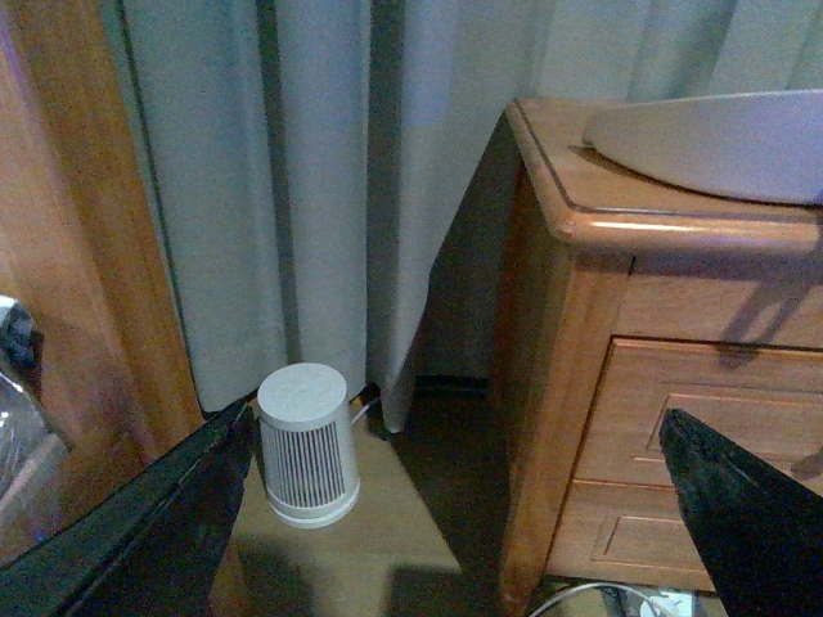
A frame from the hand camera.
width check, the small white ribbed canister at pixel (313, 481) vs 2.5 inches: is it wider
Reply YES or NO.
YES
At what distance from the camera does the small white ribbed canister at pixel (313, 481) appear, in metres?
0.697 metres
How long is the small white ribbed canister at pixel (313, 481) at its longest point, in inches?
9.1 inches
